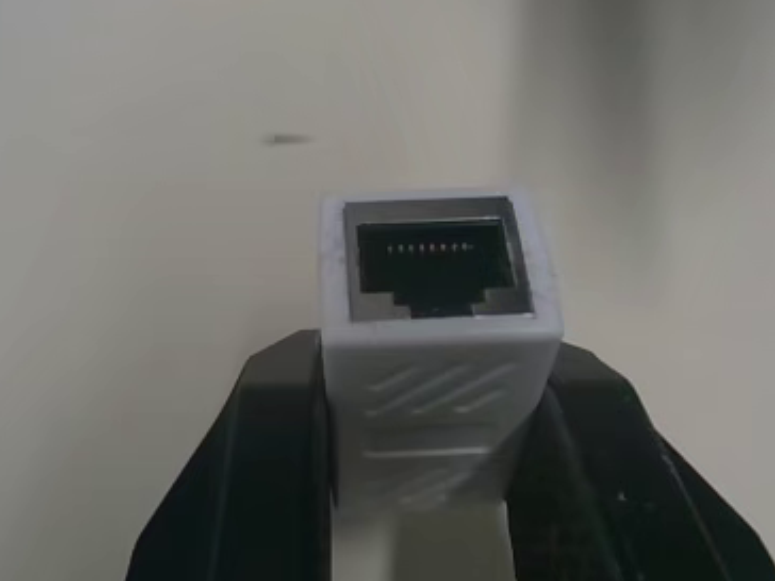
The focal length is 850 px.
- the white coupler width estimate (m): 0.02
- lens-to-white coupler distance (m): 0.07
